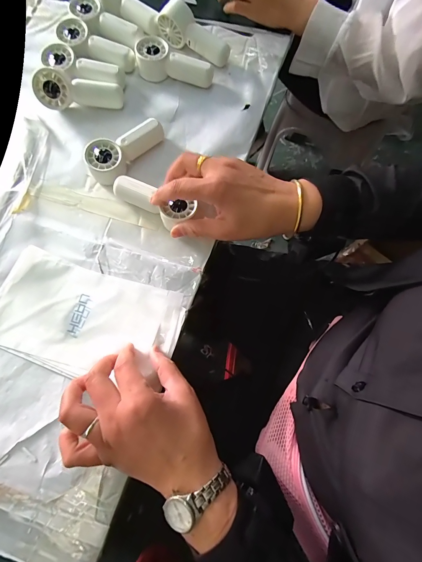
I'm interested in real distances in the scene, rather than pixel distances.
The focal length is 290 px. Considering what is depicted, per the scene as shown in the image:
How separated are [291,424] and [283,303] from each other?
0.577 feet

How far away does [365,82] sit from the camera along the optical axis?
462 mm

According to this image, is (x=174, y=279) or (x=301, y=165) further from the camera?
(x=301, y=165)

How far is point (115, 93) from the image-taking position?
0.405 meters

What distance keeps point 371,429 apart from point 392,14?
0.552 meters

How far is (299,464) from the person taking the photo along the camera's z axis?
327 mm

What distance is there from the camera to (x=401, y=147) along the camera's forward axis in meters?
1.243

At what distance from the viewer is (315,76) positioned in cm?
51.0

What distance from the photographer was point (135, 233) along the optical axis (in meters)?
0.374

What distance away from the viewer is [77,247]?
0.367 metres

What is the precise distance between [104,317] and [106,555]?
92.9 centimetres

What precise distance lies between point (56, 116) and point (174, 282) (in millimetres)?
299

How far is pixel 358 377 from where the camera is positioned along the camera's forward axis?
0.762 feet

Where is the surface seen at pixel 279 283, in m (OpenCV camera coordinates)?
(0.106, 0.003, 0.454)

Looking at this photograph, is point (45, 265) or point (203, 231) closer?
point (203, 231)

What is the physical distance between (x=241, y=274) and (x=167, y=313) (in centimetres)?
16.6

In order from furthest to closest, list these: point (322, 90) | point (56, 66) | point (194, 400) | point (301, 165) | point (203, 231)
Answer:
point (301, 165)
point (322, 90)
point (56, 66)
point (203, 231)
point (194, 400)

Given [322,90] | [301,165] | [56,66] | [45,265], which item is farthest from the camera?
[301,165]

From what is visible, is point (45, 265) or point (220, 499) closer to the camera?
point (220, 499)

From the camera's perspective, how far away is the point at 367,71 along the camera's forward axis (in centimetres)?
43.9

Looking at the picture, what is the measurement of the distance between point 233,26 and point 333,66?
0.559 feet

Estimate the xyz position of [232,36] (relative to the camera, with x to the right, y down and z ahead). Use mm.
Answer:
(34, -382, 459)

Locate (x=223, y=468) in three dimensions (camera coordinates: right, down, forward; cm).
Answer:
(1.1, 16.4, 25.8)
